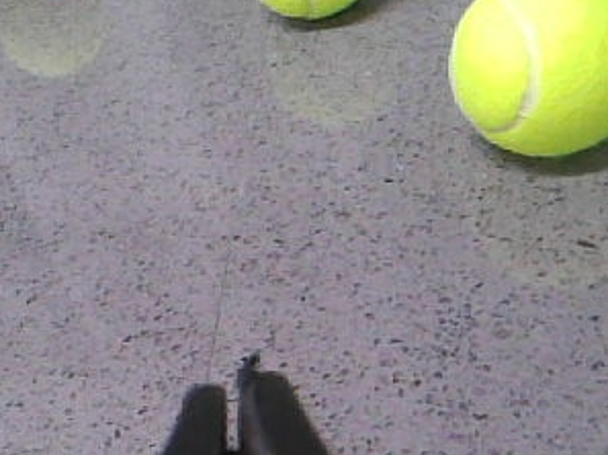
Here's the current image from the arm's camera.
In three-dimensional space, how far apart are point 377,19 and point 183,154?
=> Somewhere around 12.2cm.
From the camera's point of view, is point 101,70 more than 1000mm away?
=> No.
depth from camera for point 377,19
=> Its depth is about 47.6cm.
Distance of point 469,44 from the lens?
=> Roughly 35.1cm from the viewpoint.
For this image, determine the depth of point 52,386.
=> It's 33.1cm away.
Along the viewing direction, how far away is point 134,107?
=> Roughly 45.9cm.
